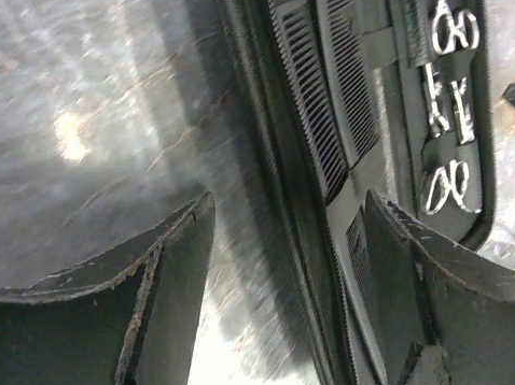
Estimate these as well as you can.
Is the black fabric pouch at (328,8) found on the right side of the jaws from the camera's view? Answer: yes
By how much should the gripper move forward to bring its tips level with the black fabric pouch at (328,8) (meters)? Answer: 0.072 meters
